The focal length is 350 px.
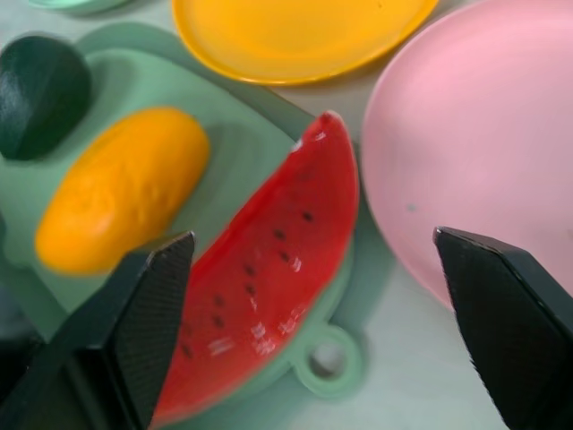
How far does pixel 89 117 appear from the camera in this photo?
0.25m

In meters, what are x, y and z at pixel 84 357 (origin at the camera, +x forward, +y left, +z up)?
(0.055, 0.031, -0.023)

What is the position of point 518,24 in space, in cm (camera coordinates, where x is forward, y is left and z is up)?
(19.5, -13.2, 10.6)

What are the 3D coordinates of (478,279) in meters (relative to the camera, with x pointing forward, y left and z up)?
(0.080, -0.045, -0.015)

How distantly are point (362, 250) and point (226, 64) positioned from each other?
149 mm

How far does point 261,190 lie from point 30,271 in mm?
177

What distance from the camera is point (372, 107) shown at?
0.19m

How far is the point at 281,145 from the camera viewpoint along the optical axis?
0.21 m

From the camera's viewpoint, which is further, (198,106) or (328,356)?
(198,106)

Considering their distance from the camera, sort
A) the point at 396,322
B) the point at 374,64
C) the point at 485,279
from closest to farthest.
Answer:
the point at 485,279 → the point at 396,322 → the point at 374,64

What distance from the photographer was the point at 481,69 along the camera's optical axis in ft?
0.64

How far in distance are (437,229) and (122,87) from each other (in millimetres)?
244

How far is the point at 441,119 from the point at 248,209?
119 mm

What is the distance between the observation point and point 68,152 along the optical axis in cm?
24.9

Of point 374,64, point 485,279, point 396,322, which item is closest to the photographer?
point 485,279

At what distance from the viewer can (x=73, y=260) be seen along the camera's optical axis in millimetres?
173

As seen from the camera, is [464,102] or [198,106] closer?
[464,102]

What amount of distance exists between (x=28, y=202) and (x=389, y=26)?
0.27 m

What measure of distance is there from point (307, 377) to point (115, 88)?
0.772ft

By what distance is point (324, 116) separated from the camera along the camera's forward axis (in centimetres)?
15.7

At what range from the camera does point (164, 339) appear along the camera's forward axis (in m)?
0.08

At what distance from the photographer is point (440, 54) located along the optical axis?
198 millimetres

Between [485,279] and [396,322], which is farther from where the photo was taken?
[396,322]
